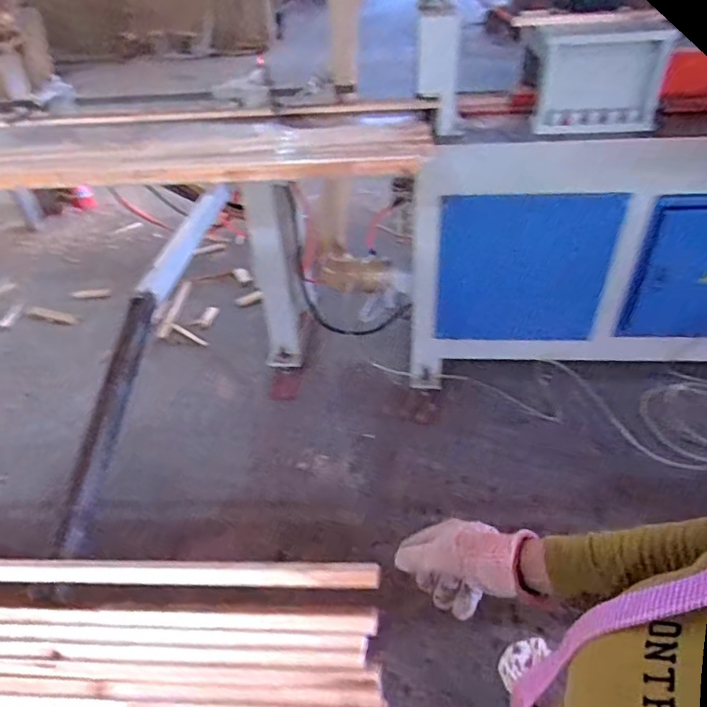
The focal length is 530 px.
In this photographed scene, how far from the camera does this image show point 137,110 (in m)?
2.145

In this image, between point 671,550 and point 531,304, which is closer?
point 671,550

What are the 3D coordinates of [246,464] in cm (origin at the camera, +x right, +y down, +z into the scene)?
(-39.6, 41.2, 195.5)

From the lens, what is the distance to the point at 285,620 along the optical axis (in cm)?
60.9

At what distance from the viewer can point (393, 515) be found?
168.2 cm

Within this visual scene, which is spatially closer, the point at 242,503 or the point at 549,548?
the point at 549,548

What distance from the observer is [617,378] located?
1.882m

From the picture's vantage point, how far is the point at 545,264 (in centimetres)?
165.5

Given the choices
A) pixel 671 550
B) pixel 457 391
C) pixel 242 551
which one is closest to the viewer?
pixel 671 550

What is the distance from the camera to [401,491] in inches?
68.58

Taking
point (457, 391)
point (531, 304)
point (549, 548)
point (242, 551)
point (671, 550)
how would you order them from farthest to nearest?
point (457, 391), point (531, 304), point (242, 551), point (549, 548), point (671, 550)

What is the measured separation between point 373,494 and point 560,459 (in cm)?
63.2

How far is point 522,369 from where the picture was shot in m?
1.946

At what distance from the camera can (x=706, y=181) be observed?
1292 millimetres

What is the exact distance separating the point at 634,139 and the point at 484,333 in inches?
31.08

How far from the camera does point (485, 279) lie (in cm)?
177.3

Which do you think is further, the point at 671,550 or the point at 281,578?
the point at 281,578

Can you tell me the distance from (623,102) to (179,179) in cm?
116.1

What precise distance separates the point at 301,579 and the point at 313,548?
41.59 inches

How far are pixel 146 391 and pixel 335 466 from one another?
3.281 feet

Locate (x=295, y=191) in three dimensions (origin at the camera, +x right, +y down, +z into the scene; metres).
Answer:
(-0.208, -0.575, 1.880)

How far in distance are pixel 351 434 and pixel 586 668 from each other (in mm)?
1666

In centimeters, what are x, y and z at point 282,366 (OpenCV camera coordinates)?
(-30.4, 5.4, 225.7)
